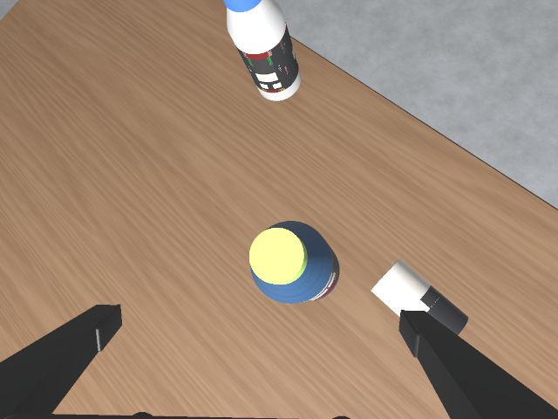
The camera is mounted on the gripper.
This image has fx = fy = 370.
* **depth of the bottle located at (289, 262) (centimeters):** 20
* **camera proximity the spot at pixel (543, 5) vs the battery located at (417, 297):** battery located at (417, 297)
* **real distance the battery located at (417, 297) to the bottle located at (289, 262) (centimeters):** 12
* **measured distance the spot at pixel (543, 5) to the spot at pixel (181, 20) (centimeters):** 118
